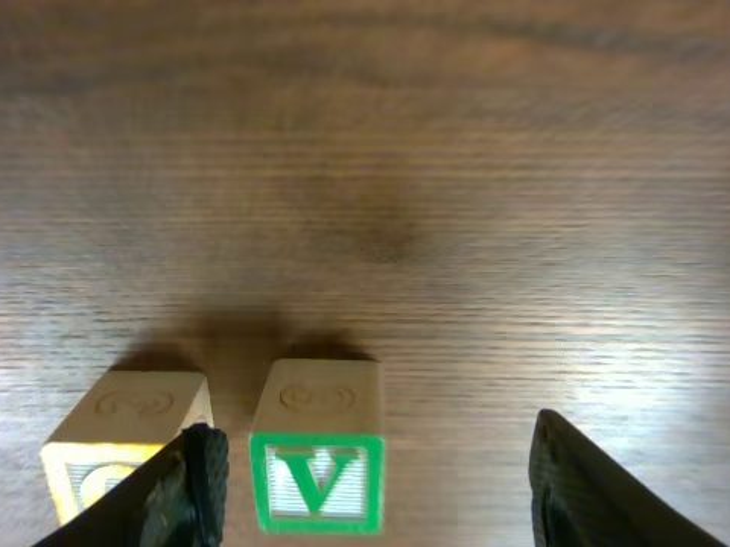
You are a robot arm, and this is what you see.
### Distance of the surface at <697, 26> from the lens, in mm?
The surface at <697, 26> is at a depth of 106 mm.

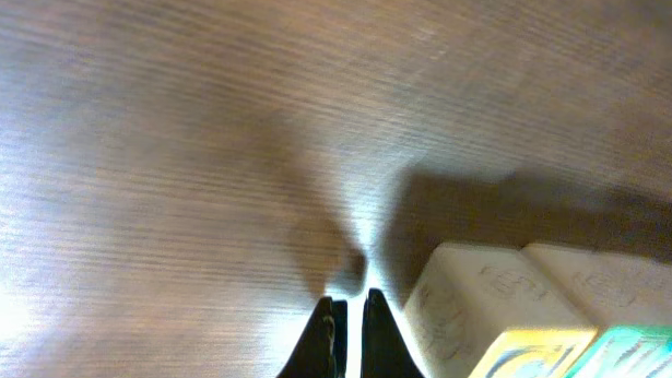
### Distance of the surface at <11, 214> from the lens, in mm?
The surface at <11, 214> is at a depth of 70 mm.

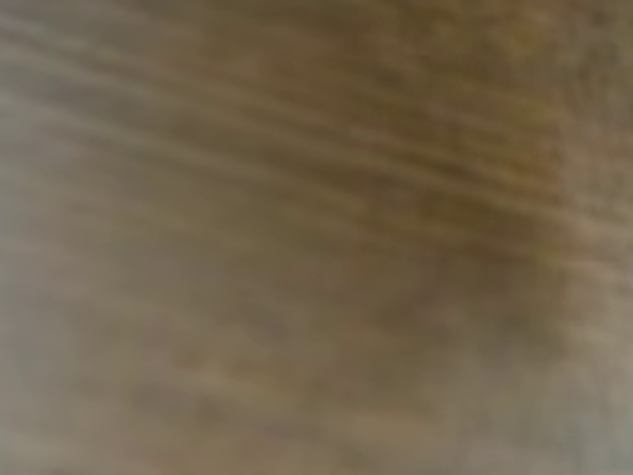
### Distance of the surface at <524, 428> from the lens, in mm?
The surface at <524, 428> is at a depth of 112 mm.

